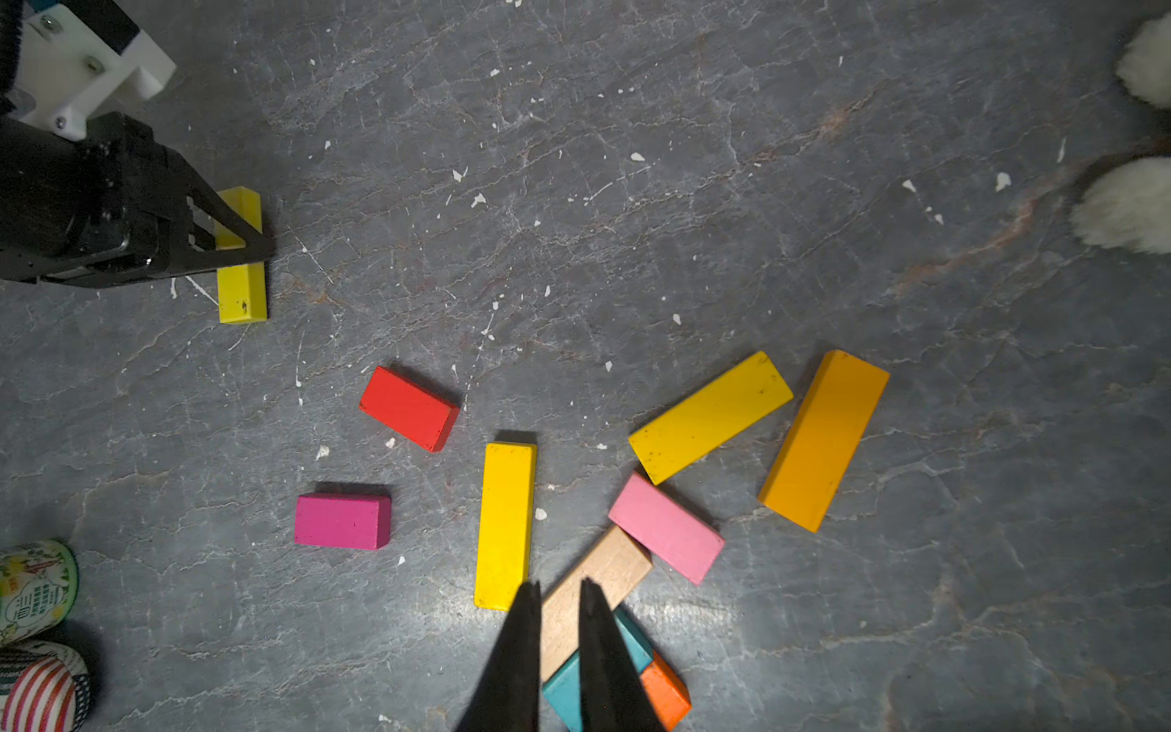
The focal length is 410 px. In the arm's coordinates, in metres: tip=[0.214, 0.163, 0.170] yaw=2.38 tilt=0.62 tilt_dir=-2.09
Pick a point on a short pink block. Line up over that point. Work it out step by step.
Short pink block: at (665, 527)
Going straight down, the gripper lands at: (614, 492)
Gap right in the image ≈ 0.029 m
Gap up in the image ≈ -0.015 m
Image right, in the arm's axes = (cos(yaw), sin(yaw)) = (cos(2.38), sin(2.38)) = (-0.724, 0.690)
Image up, in the arm's axes = (-sin(yaw), cos(yaw)) = (-0.690, -0.724)
Move = gap right × image right + gap up × image up = 0.029 × (-0.724, 0.690) + (-0.015) × (-0.690, -0.724) = (-0.011, 0.031) m
Target = tip + move = (0.214, 0.163) + (-0.011, 0.031) = (0.203, 0.194) m
Distance to move = √((-0.011)² + 0.031²) = 0.033 m
Lined up before moving (within 0.02 m)? 0.033 ≥ 0.02, so no
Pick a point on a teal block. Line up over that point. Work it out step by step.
Teal block: at (559, 698)
Going straight down, the gripper lands at: (614, 492)
Gap right in the image ≈ -0.031 m
Gap up in the image ≈ -0.105 m
Image right, in the arm's axes = (cos(yaw), sin(yaw)) = (cos(2.38), sin(2.38)) = (-0.724, 0.690)
Image up, in the arm's axes = (-sin(yaw), cos(yaw)) = (-0.690, -0.724)
Move = gap right × image right + gap up × image up = -0.031 × (-0.724, 0.690) + (-0.105) × (-0.690, -0.724) = (0.095, 0.055) m
Target = tip + move = (0.214, 0.163) + (0.095, 0.055) = (0.309, 0.218) m
Distance to move = √(0.095² + 0.055²) = 0.110 m
Lined up before moving (within 0.02 m)? 0.110 ≥ 0.02, so no
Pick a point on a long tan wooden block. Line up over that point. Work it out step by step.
Long tan wooden block: at (607, 557)
Going straight down, the gripper lands at: (614, 492)
Gap right in the image ≈ -0.004 m
Gap up in the image ≈ -0.032 m
Image right, in the arm's axes = (cos(yaw), sin(yaw)) = (cos(2.38), sin(2.38)) = (-0.724, 0.690)
Image up, in the arm's axes = (-sin(yaw), cos(yaw)) = (-0.690, -0.724)
Move = gap right × image right + gap up × image up = -0.004 × (-0.724, 0.690) + (-0.032) × (-0.690, -0.724) = (0.025, 0.020) m
Target = tip + move = (0.214, 0.163) + (0.025, 0.020) = (0.239, 0.183) m
Distance to move = √(0.025² + 0.020²) = 0.032 m
Lined up before moving (within 0.02 m)? 0.032 ≥ 0.02, so no
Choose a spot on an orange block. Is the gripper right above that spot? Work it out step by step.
Orange block: at (665, 695)
Going straight down, the gripper lands at: (614, 492)
Gap right in the image ≈ 0.028 m
Gap up in the image ≈ -0.098 m
Image right, in the arm's axes = (cos(yaw), sin(yaw)) = (cos(2.38), sin(2.38)) = (-0.724, 0.690)
Image up, in the arm's axes = (-sin(yaw), cos(yaw)) = (-0.690, -0.724)
Move = gap right × image right + gap up × image up = 0.028 × (-0.724, 0.690) + (-0.098) × (-0.690, -0.724) = (0.047, 0.090) m
Target = tip + move = (0.214, 0.163) + (0.047, 0.090) = (0.261, 0.253) m
Distance to move = √(0.047² + 0.090²) = 0.102 m
Lined up (within 0.02 m)? 0.102 ≥ 0.02, so no
